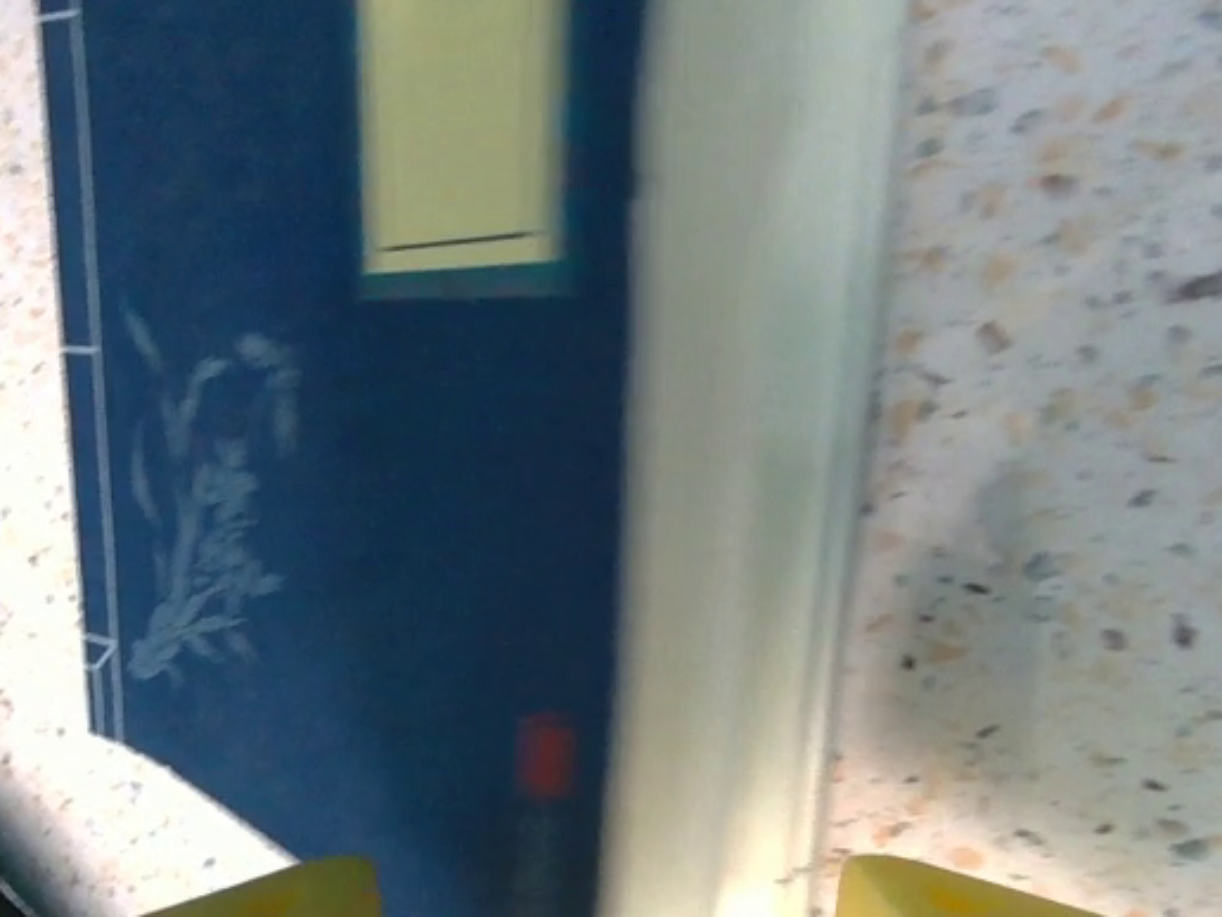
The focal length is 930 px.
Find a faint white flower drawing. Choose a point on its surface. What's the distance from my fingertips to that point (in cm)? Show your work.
Where the fingertips would meet: pixel (606, 901), depth ≈ 9.3 cm
Faint white flower drawing: pixel (228, 415), depth ≈ 14.1 cm
Forward = object depth - fingertip depth = 14.1 - 9.3 = 4.8 cm
Right of the fingertips ≈ -5.7 cm
Down from the fingertips ≈ -5.6 cm
Total distance = √(forward² + right² + down²) = √(4.8² + (-5.7)² + (-5.6)²) = 9.3 cm
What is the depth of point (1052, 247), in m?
0.09
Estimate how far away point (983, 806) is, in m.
0.10
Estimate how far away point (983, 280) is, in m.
0.09
